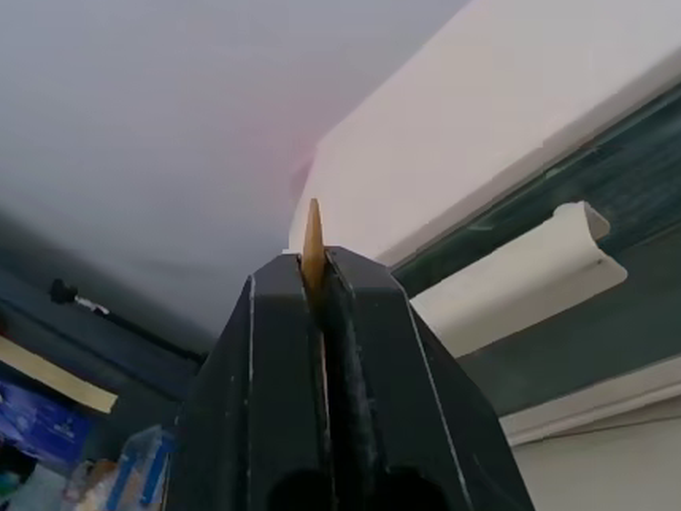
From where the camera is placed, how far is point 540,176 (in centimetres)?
27.8

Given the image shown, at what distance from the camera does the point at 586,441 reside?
0.406 meters

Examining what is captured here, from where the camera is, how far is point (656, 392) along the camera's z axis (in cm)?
34.6

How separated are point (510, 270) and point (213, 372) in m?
0.213

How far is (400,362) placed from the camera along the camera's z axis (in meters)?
0.069

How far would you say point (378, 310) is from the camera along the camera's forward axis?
76 mm

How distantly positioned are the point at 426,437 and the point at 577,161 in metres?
0.235

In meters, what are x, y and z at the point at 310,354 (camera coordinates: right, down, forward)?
(-0.003, 0.011, 0.070)

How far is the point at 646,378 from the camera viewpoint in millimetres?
342

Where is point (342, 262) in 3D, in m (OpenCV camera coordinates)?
(0.000, 0.001, 0.090)

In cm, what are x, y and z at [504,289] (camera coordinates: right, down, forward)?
(6.7, 1.4, 27.1)

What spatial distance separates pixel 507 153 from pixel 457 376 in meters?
0.220

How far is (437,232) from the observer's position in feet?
1.024

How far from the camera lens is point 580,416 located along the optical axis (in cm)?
37.5

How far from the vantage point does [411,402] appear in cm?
6.5
